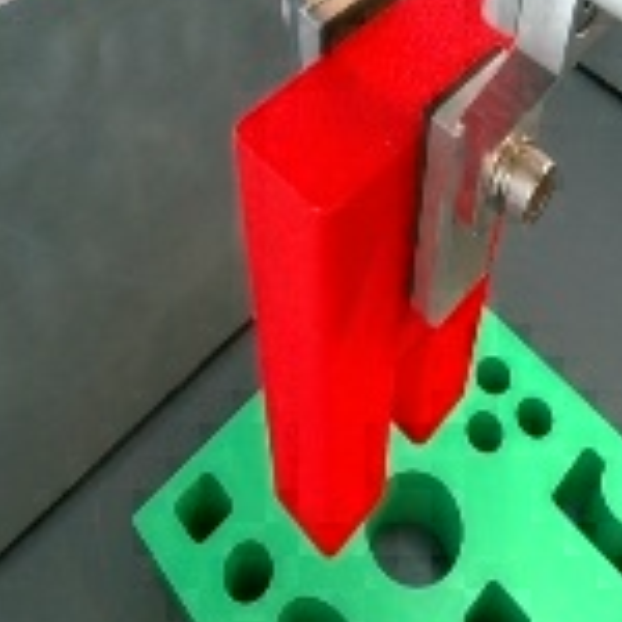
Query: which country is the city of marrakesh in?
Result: marrakesh is in morocco.
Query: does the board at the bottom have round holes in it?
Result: yes, it has several round holes.
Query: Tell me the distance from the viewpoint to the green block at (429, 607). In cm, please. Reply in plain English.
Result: Looks like 32.3 cm.
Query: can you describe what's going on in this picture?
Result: a metal gripper is holding a bright red piece with two downward prongs above a green board. the board has round, square and other shaped holes cut into it, and it sits on a dark grey surface.
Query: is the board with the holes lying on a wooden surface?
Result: no, the surface under it is dark grey and doesn't look like wood.
